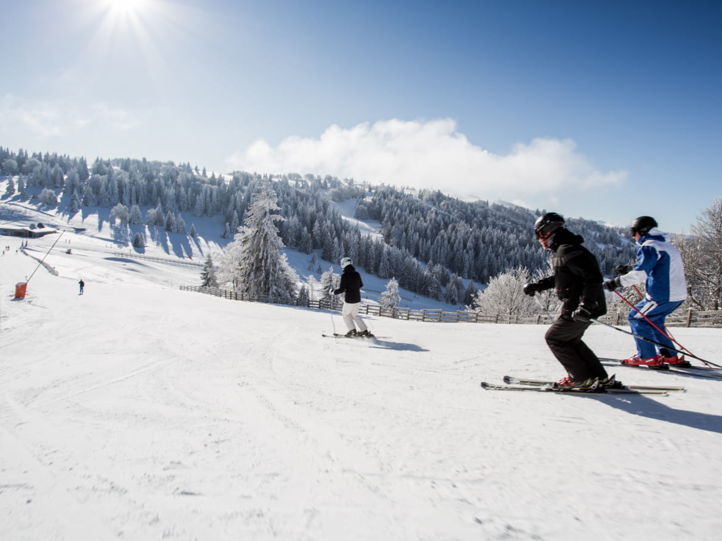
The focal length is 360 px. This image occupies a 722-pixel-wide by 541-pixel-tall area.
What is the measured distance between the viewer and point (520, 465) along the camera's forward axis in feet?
7.52

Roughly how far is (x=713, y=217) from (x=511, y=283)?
65.3 ft

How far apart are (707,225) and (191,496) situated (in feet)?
109

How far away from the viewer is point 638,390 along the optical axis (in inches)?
151

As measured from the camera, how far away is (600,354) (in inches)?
247

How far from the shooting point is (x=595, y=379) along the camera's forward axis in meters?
3.79

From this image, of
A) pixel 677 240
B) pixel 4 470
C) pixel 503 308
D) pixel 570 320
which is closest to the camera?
pixel 4 470

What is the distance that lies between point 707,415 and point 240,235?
33.3 metres

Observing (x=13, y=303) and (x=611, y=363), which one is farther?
(x=13, y=303)

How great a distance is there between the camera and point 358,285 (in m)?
8.67

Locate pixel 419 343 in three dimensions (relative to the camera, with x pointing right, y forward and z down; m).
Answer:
(1.29, 7.75, 1.60)

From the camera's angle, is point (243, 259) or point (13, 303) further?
point (243, 259)

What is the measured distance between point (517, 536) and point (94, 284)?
3676 centimetres

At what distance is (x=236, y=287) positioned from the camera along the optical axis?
34.1 metres

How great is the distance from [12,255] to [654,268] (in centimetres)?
6526

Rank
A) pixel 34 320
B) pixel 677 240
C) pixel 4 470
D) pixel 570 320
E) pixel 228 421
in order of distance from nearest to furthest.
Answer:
pixel 4 470 → pixel 228 421 → pixel 570 320 → pixel 34 320 → pixel 677 240

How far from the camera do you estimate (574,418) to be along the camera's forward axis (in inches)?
123

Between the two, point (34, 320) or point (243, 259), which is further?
point (243, 259)

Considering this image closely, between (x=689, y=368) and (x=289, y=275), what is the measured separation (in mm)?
31618

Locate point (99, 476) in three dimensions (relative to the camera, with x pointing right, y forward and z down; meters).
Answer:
(-1.57, 2.27, 1.25)

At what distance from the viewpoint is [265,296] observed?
106 ft

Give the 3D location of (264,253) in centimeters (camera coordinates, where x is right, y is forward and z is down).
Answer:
(-848, 3248, -153)

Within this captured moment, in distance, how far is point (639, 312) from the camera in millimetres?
5062
